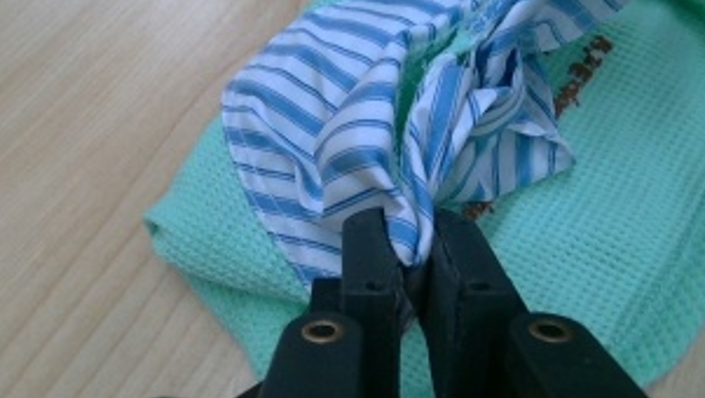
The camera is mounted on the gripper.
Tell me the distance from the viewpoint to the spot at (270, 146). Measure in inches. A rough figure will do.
The depth is 5in.
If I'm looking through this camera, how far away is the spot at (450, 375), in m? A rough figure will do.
0.07m from the camera.
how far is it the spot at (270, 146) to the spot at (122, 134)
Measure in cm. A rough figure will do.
8cm
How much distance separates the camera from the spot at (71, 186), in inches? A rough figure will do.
7in.
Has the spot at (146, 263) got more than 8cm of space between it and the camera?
yes
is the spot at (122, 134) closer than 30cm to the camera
yes
